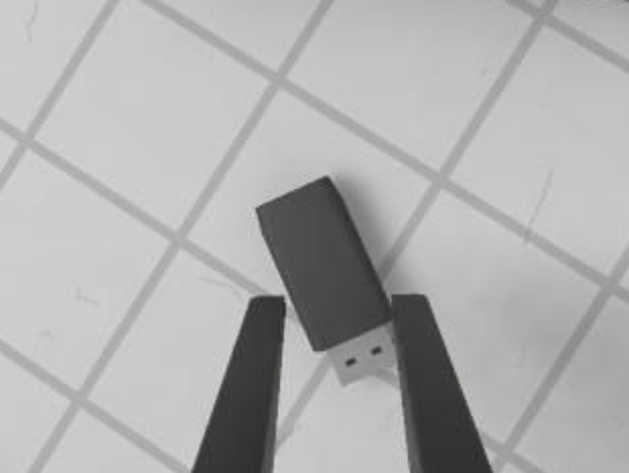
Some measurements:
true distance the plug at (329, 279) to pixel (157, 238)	4.3 centimetres
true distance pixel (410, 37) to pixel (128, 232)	8.0 centimetres
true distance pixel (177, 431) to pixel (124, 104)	7.7 centimetres
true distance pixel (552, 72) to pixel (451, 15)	2.6 centimetres
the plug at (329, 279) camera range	16.6 centimetres
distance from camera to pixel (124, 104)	17.7 centimetres
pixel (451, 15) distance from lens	16.8 centimetres
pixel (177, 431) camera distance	18.1 centimetres
